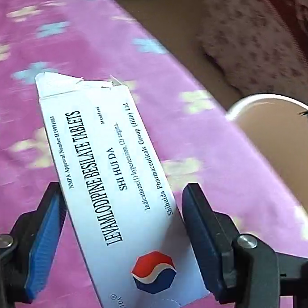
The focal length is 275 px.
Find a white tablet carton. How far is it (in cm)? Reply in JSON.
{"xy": [109, 193], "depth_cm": 10.6}
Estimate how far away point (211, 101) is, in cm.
27.9
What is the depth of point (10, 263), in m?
0.068
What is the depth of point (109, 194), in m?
0.106
